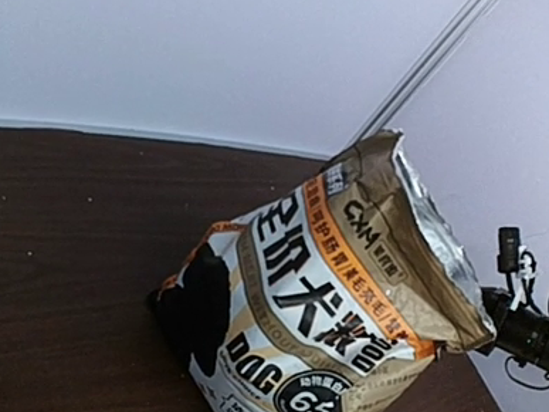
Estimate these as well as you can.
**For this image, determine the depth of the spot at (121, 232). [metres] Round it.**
0.56

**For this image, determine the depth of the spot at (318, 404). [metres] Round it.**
0.35

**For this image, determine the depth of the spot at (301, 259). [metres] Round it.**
0.33

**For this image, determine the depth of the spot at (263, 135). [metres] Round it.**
0.91

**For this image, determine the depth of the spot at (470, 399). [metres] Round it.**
0.72

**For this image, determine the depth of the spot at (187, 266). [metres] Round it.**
0.44

